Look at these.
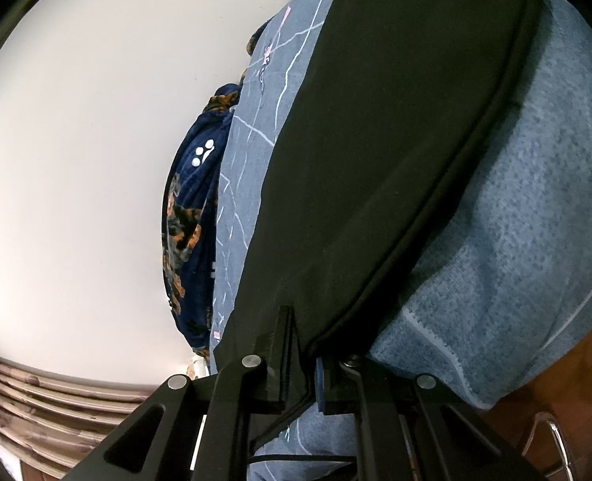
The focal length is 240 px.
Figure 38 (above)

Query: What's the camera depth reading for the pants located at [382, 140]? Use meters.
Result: 0.086 metres
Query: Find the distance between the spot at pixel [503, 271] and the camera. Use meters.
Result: 0.045 metres
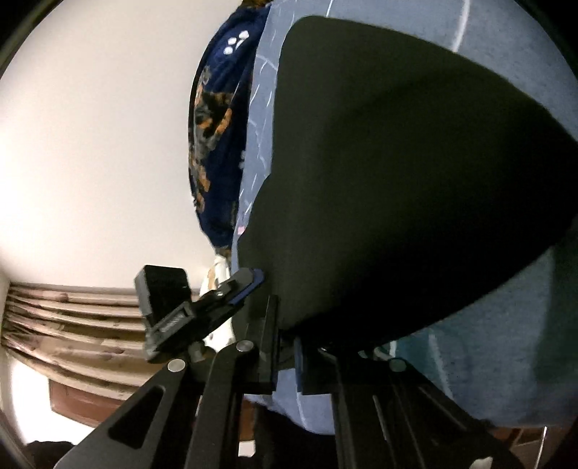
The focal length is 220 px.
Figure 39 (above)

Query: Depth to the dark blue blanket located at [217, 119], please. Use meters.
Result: 0.413 metres
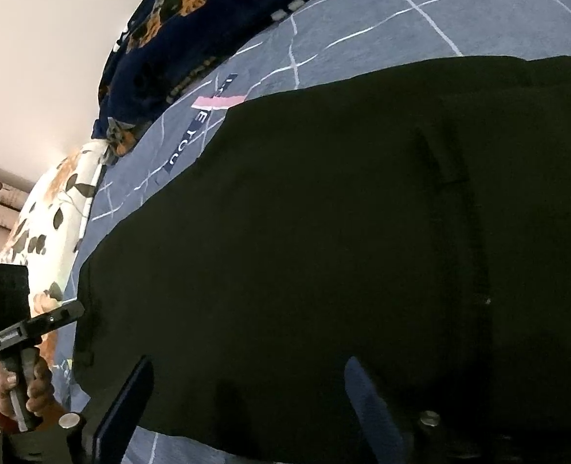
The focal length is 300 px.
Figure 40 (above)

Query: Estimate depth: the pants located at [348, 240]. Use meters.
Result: 0.134 metres
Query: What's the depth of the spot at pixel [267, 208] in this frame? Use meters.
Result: 0.171 metres
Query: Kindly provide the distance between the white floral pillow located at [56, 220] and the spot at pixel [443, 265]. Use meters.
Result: 0.733 metres
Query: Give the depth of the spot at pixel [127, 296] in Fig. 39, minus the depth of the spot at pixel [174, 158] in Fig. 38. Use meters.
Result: 0.600 metres
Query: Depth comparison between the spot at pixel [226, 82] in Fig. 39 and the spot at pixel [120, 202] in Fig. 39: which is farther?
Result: The spot at pixel [120, 202] in Fig. 39
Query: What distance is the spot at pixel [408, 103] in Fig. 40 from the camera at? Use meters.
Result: 0.138 metres
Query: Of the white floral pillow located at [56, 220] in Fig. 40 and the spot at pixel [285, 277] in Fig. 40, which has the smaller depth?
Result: The spot at pixel [285, 277] in Fig. 40
